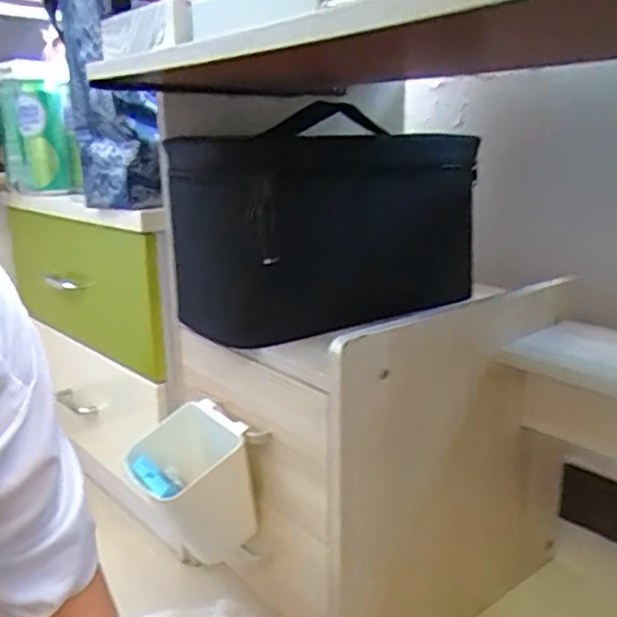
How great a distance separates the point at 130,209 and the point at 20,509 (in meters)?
0.485

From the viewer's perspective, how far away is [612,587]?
2.624 feet

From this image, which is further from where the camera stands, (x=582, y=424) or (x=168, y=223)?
(x=168, y=223)

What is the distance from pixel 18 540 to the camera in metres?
0.309

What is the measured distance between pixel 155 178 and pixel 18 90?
35.3 centimetres

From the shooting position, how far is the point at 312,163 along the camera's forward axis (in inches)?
26.29

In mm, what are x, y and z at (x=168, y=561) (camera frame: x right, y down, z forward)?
(-189, 343, 862)

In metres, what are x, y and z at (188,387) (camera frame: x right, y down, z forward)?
(-0.141, 0.093, 0.751)

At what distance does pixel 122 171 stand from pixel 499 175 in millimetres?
647

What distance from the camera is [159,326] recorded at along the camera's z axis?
0.767 metres

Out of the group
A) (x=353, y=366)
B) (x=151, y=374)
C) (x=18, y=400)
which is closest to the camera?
(x=18, y=400)

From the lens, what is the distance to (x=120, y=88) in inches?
27.11

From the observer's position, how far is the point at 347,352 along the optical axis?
20.86 inches

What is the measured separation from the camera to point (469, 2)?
0.912ft

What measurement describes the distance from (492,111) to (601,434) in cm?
48.8

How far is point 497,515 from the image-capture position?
0.689 meters

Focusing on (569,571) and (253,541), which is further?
(569,571)

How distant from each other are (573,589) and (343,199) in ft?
1.867

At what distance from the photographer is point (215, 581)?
32.91 inches

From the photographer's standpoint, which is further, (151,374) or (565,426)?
(151,374)

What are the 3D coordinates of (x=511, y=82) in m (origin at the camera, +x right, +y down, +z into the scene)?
(0.262, -0.292, 0.822)

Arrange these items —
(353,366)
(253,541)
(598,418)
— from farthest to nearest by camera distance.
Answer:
(253,541) > (598,418) > (353,366)

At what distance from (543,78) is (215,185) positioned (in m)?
0.405
